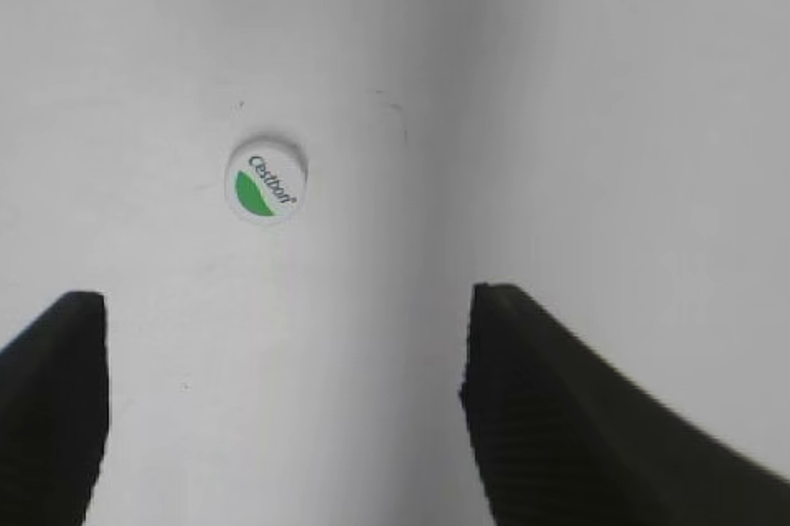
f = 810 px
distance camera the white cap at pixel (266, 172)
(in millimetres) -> 293 millimetres
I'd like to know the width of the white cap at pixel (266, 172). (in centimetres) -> 3 centimetres
